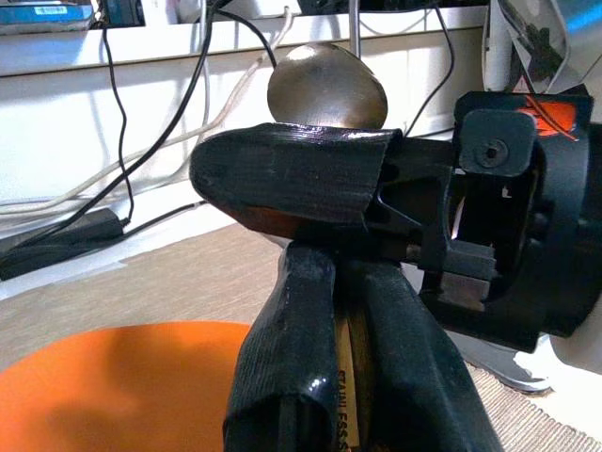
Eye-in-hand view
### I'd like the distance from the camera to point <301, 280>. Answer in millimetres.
77

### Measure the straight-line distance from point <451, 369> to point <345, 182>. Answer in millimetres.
43

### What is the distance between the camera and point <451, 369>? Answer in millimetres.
61

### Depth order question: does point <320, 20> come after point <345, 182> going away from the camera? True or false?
true

